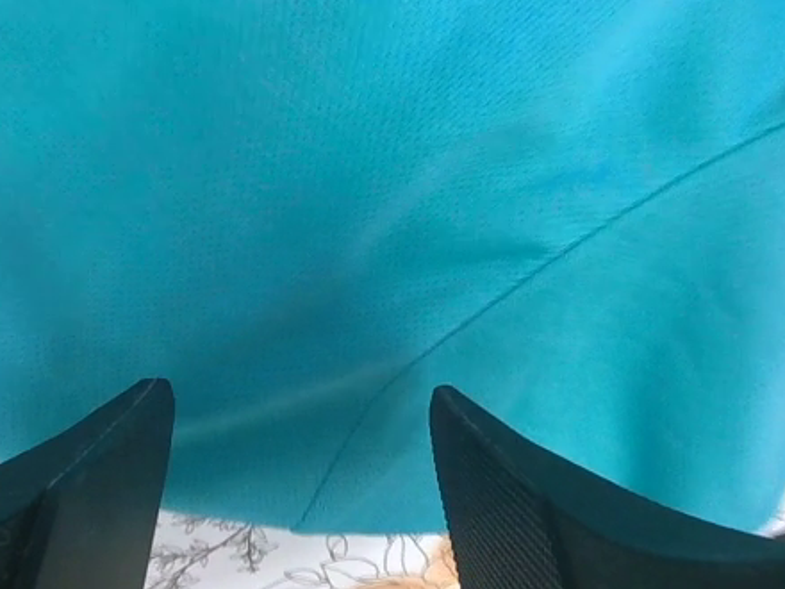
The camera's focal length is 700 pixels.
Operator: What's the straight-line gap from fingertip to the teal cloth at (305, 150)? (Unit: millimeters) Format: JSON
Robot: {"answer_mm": 52}
